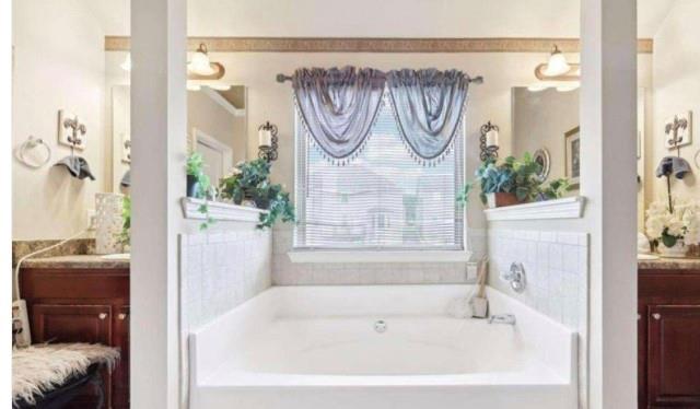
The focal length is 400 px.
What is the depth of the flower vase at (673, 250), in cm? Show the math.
Opposite edges: (658, 251), (688, 246)
True size ≈ 17.5 cm
Size in pixels = √((688 - 658)² + (251 - 246)²) = 30 px
Depth = focal length · true size / size in pixels = 400 · 17.5 / 30 = 233.3 cm
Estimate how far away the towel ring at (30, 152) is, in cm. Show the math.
Opposite edges: (22, 164), (45, 141)
True size ≈ 17.8 cm
Size in pixels = √((45 - 22)² + (164 - 141)²) = 33 px
Depth = focal length · true size / size in pixels = 400 · 17.8 / 33 = 215.8 cm
